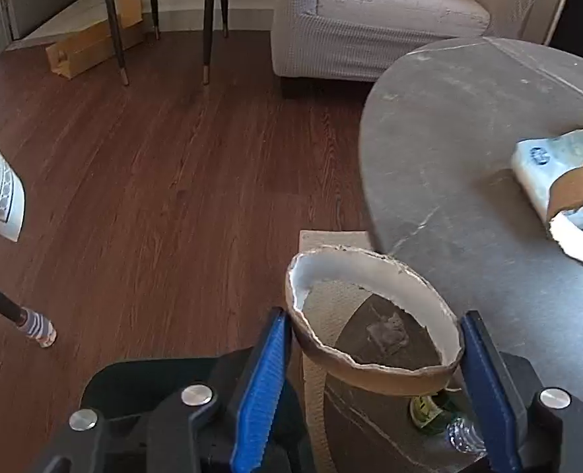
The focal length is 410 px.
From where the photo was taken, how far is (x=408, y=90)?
248 mm

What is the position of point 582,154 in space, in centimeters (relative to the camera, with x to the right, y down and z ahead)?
(15.8, -4.5, 17.8)

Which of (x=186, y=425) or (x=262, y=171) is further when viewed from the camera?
(x=262, y=171)

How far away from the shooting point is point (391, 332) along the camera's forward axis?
55.3 centimetres

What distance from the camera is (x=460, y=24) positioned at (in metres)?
0.904

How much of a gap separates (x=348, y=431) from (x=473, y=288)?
0.389m

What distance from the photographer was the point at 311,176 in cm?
96.2

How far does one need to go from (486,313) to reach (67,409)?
708mm

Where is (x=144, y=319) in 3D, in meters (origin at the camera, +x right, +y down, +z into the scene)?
(-0.279, 0.154, 0.713)

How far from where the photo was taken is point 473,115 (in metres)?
0.233

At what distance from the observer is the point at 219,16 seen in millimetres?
1487

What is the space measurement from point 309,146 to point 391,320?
60.1 centimetres

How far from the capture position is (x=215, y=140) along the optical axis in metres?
1.050

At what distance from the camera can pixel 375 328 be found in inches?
21.93

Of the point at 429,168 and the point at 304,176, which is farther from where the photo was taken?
the point at 304,176

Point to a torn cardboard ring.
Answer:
(373,307)

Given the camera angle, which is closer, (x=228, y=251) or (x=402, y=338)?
(x=402, y=338)

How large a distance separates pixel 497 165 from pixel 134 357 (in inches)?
25.99
